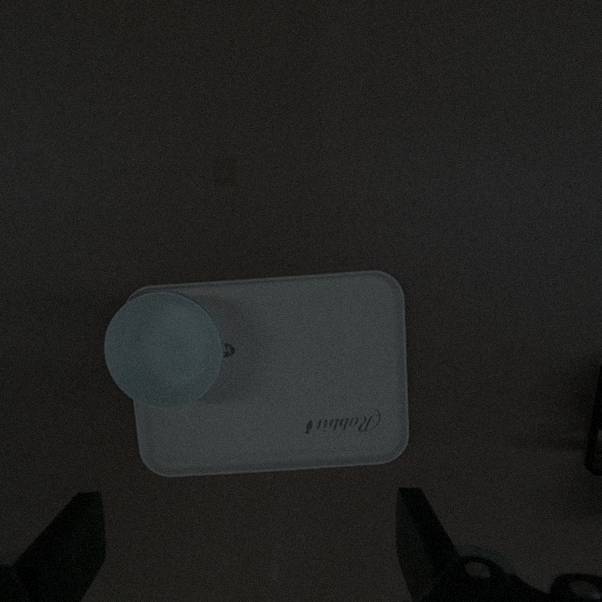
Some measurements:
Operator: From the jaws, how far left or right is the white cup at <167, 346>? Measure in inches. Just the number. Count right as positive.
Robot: -4.7
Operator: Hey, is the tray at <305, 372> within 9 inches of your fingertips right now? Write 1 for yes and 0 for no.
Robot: 0
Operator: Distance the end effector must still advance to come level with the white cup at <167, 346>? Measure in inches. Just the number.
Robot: 14.9
